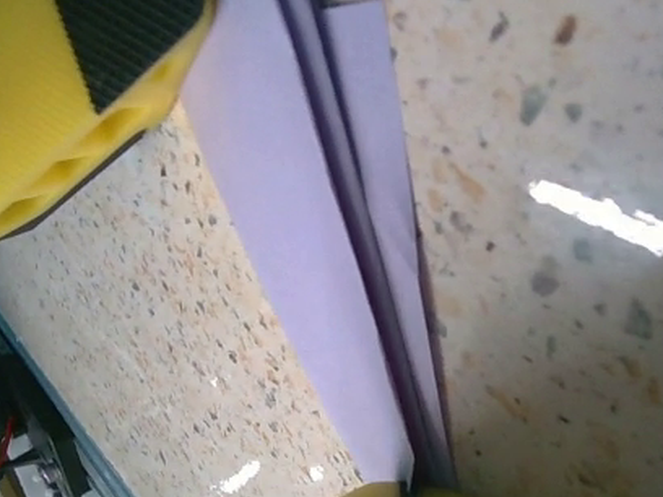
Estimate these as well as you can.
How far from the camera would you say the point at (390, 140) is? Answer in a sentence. Relative to the camera, the point at (390, 140) sits at a depth of 0.070 m.
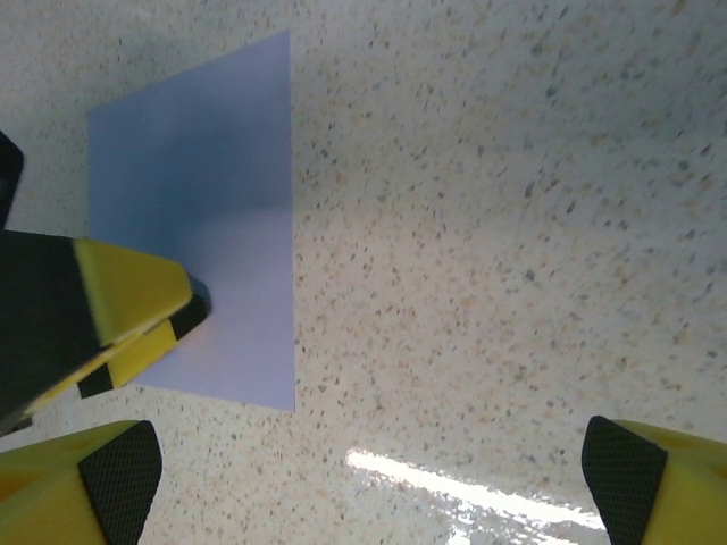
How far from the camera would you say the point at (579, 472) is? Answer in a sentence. Relative to the camera, the point at (579, 472) sits at a depth of 0.158 m.
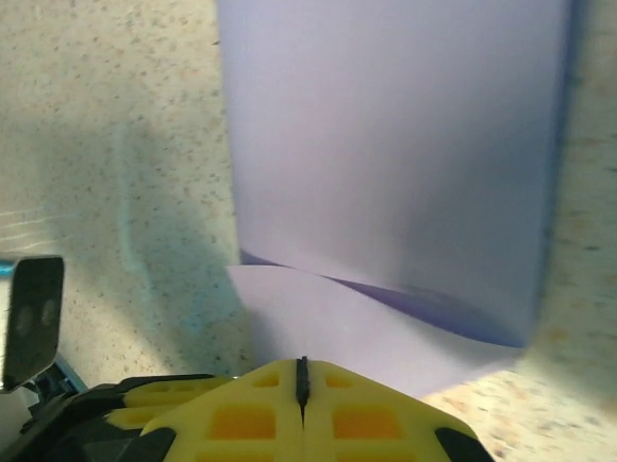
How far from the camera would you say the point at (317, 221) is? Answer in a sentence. Relative to the camera, the point at (317, 221) sits at a depth of 0.132 m.
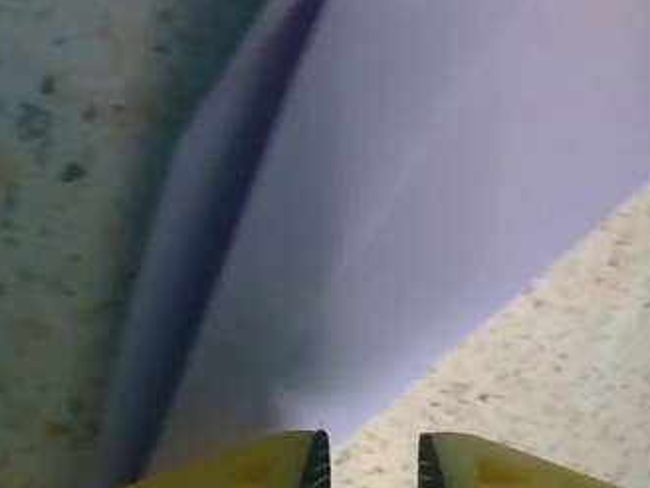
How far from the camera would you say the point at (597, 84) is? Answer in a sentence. Relative to the camera, the point at (597, 84) sits at a depth of 0.123 m.
